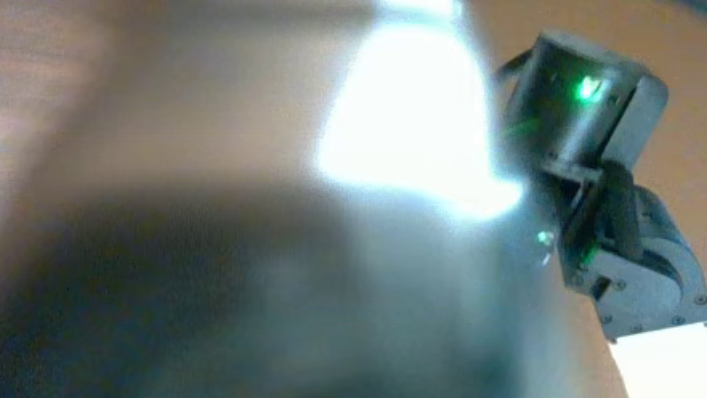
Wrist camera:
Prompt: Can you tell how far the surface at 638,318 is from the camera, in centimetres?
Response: I'd estimate 28.7 cm.

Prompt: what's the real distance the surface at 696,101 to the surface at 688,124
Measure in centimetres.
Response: It's about 4.0 cm.

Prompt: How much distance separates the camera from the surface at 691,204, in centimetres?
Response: Depth: 88.7 cm.

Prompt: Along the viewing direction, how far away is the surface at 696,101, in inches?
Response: I'd say 33.8 in.

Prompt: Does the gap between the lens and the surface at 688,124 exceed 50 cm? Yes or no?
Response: yes

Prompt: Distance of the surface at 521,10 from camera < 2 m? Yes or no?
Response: yes

